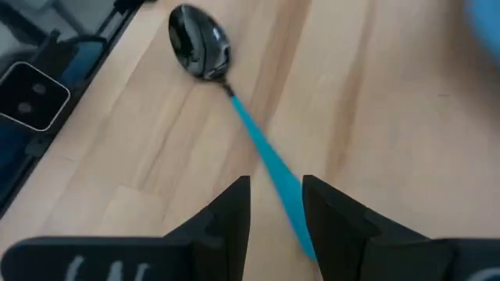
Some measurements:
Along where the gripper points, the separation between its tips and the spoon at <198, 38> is 8.7 centimeters.
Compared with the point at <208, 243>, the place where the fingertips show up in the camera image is higher.
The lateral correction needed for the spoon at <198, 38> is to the left.
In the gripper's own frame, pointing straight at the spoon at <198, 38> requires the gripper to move up.
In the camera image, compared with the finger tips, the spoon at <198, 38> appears higher.
